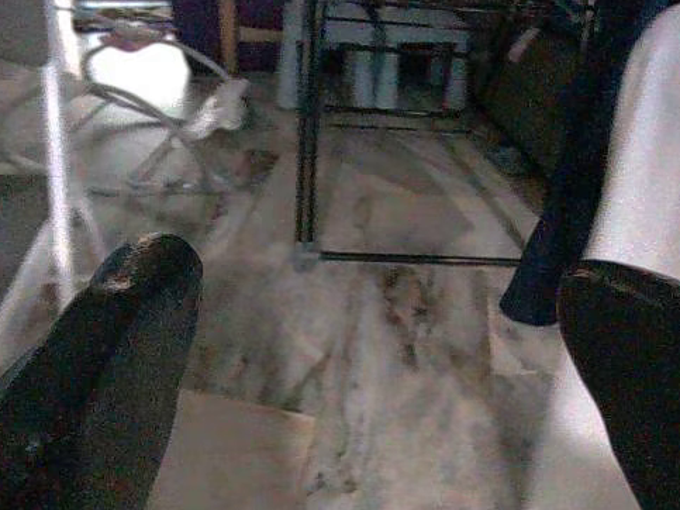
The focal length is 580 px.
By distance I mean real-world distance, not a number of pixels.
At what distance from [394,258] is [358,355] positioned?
27.5cm

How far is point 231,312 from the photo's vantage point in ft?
3.563

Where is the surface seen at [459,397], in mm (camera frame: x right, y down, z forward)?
(202, 241, 966)

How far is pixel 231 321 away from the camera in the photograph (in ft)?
3.500

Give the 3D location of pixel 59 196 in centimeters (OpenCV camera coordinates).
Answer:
(-32.1, -6.7, 65.3)

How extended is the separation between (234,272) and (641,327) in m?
1.122

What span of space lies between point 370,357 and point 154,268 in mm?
956

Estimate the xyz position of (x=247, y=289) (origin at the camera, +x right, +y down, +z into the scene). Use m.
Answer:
(-0.183, 0.068, 1.134)

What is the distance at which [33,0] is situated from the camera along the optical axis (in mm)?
612

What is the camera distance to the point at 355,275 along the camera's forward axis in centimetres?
118.7

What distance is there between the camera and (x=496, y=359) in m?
1.036

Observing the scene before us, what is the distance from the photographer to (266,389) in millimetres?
954

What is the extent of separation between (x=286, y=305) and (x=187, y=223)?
340 millimetres

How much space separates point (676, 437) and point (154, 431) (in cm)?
6.9

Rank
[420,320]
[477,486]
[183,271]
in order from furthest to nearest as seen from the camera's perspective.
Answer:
[420,320], [477,486], [183,271]

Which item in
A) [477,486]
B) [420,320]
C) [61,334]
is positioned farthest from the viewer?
[420,320]

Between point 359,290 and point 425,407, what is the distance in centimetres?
29.3

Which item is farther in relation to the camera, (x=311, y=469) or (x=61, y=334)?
(x=311, y=469)

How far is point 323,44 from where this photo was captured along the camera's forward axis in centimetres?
104.1

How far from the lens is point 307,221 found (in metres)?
1.142

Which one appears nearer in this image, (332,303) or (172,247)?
(172,247)

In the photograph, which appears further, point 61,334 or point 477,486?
point 477,486

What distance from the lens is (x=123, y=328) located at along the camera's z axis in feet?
0.229
